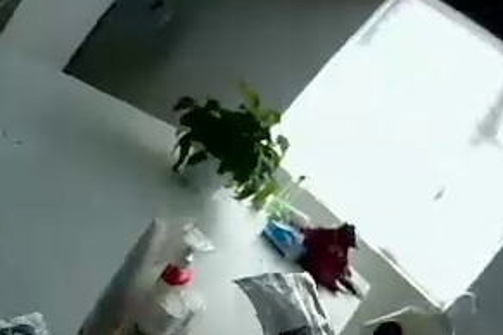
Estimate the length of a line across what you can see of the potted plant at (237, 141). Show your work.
Physical size: about 34.5 cm
Edge pixels: (179, 123), (283, 155)
Size in pixels = sqrt((283 - 179)^2 + (155 - 123)^2) = 109 px
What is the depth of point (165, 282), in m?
0.324
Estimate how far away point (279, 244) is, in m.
1.204
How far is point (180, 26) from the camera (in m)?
2.890
